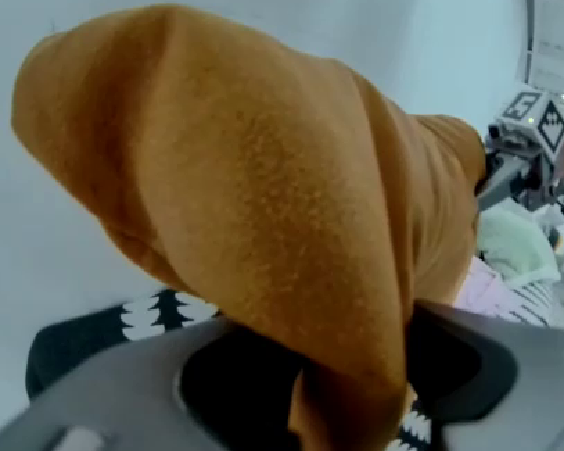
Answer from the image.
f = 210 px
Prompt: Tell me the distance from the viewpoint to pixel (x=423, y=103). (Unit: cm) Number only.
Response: 46.1

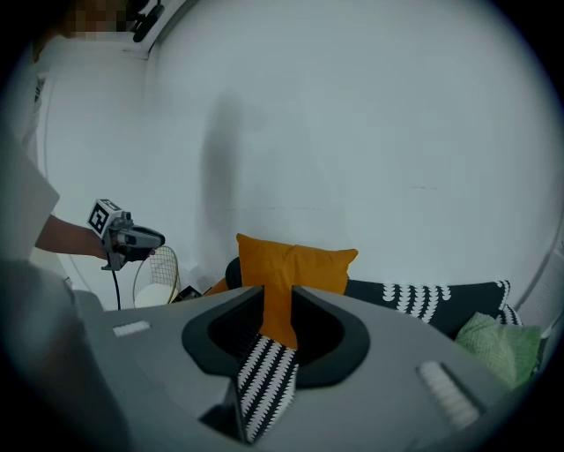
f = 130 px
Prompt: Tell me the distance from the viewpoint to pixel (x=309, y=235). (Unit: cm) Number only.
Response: 58.5

